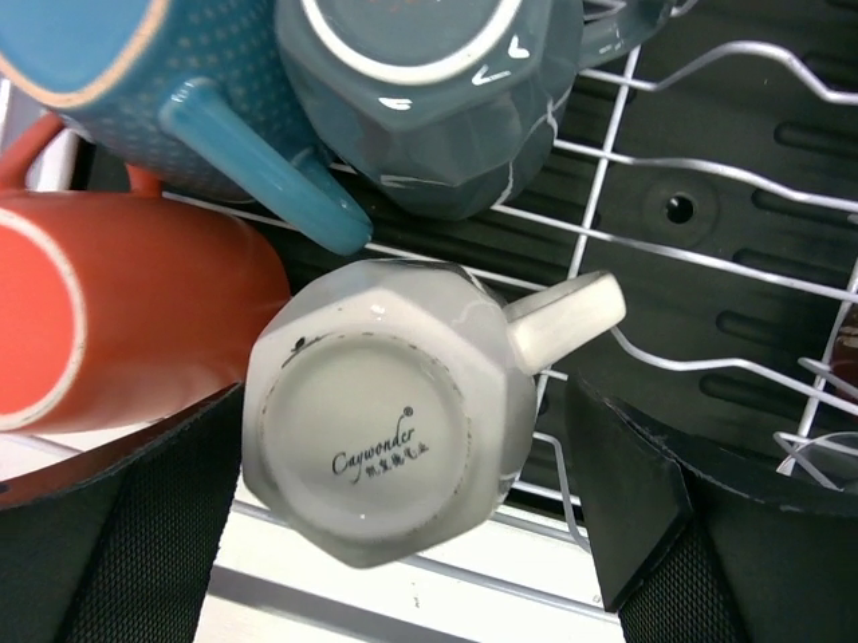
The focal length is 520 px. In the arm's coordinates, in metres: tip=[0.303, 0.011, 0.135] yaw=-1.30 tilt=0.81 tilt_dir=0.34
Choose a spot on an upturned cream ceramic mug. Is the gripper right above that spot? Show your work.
Upturned cream ceramic mug: pixel (382, 450)
Spot straight below the gripper: (408, 411)
Gap right in the picture ~ -0.001 m
Gap up in the picture ~ -0.002 m
Picture right, in the arm's axes = (cos(yaw), sin(yaw)) = (cos(-1.30), sin(-1.30)) = (0.267, -0.964)
Picture up, in the arm's axes = (-sin(yaw), cos(yaw)) = (0.964, 0.267)
Move = gap right * picture right + gap up * picture up = -0.001 * (0.267, -0.964) + (-0.002) * (0.964, 0.267) = (-0.002, 0.000) m
Goal = tip + move = (0.303, 0.011) + (-0.002, 0.000) = (0.301, 0.011) m
Length of the move = sqrt((-0.002)**2 + 0.000**2) = 0.002 m
Lined up (within 0.02 m)? 0.002 < 0.02, so yes
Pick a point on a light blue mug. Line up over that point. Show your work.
Light blue mug: pixel (94, 54)
Spot straight below the gripper: (408, 411)
Gap right in the picture ~ -0.068 m
Gap up in the picture ~ 0.087 m
Picture right, in the arm's axes = (cos(yaw), sin(yaw)) = (cos(-1.30), sin(-1.30)) = (0.267, -0.964)
Picture up, in the arm's axes = (-sin(yaw), cos(yaw)) = (0.964, 0.267)
Move = gap right * picture right + gap up * picture up = -0.068 * (0.267, -0.964) + 0.087 * (0.964, 0.267) = (0.066, 0.089) m
Goal = tip + move = (0.303, 0.011) + (0.066, 0.089) = (0.369, 0.100) m
Length of the move = sqrt(0.066**2 + 0.089**2) = 0.111 m
Lined up before moving (within 0.02 m)? 0.111 >= 0.02, so no
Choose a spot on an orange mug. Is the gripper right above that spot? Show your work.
Orange mug: pixel (122, 322)
Spot straight below the gripper: (408, 411)
Gap right in the picture ~ -0.074 m
Gap up in the picture ~ 0.026 m
Picture right, in the arm's axes = (cos(yaw), sin(yaw)) = (cos(-1.30), sin(-1.30)) = (0.267, -0.964)
Picture up, in the arm's axes = (-sin(yaw), cos(yaw)) = (0.964, 0.267)
Move = gap right * picture right + gap up * picture up = -0.074 * (0.267, -0.964) + 0.026 * (0.964, 0.267) = (0.005, 0.078) m
Goal = tip + move = (0.303, 0.011) + (0.005, 0.078) = (0.308, 0.089) m
Length of the move = sqrt(0.005**2 + 0.078**2) = 0.078 m
Lined up (within 0.02 m)? 0.078 >= 0.02, so no
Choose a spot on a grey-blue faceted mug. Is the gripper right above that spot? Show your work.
Grey-blue faceted mug: pixel (429, 94)
Spot straight below the gripper: (408, 411)
Gap right in the picture ~ 0.010 m
Gap up in the picture ~ 0.072 m
Picture right, in the arm's axes = (cos(yaw), sin(yaw)) = (cos(-1.30), sin(-1.30)) = (0.267, -0.964)
Picture up, in the arm's axes = (-sin(yaw), cos(yaw)) = (0.964, 0.267)
Move = gap right * picture right + gap up * picture up = 0.010 * (0.267, -0.964) + 0.072 * (0.964, 0.267) = (0.072, 0.010) m
Goal = tip + move = (0.303, 0.011) + (0.072, 0.010) = (0.375, 0.021) m
Length of the move = sqrt(0.072**2 + 0.010**2) = 0.073 m
Lined up (within 0.02 m)? 0.073 >= 0.02, so no
